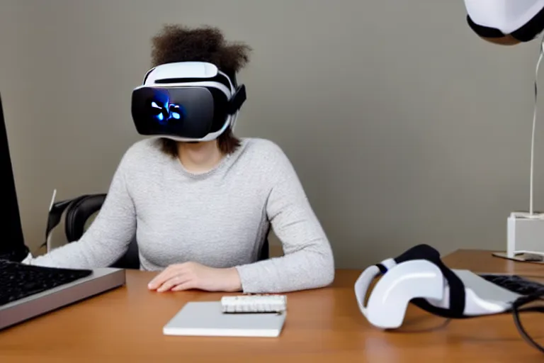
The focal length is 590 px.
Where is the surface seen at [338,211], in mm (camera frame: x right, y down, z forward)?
(257, 117, 2283)

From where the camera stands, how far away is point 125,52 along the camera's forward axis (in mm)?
2451

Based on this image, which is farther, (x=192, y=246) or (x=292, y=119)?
(x=292, y=119)

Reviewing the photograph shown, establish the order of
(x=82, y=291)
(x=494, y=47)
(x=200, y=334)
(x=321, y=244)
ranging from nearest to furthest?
(x=200, y=334) < (x=82, y=291) < (x=321, y=244) < (x=494, y=47)

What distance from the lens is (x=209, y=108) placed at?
1251mm

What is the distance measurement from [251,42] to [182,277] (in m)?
1.44

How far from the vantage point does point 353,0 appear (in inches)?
87.7

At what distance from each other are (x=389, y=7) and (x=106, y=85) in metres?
1.19

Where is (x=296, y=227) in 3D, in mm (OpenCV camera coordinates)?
(55, 105, 1336)

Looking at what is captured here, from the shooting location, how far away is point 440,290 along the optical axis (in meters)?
0.76

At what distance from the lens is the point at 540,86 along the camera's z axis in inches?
82.0

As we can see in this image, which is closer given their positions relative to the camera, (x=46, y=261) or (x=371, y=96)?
(x=46, y=261)

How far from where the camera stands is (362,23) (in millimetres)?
2225

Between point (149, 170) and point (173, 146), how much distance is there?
0.31 ft

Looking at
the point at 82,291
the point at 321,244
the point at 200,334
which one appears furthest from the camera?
the point at 321,244

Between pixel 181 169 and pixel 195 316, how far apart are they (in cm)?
70

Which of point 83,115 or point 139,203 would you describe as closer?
point 139,203

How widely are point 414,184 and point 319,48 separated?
634 mm

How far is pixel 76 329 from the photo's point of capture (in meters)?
0.84

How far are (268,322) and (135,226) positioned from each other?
822mm

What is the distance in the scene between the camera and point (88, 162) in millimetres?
2490

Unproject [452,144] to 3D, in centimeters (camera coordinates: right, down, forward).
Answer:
(67, -14, 218)

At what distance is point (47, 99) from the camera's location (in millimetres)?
2510
